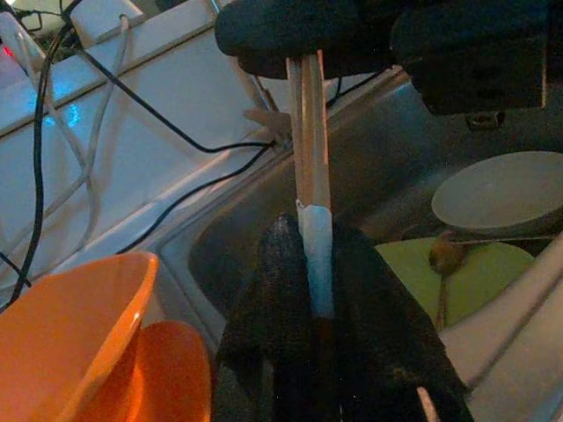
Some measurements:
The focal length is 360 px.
The green plate @ (466,273) is at a depth of 382 mm.
Measured point to point, the green plate @ (466,273) and the spoon @ (445,256) are 36 mm apart.
The estimated depth of the spoon @ (445,256) from the camera is 413 mm.
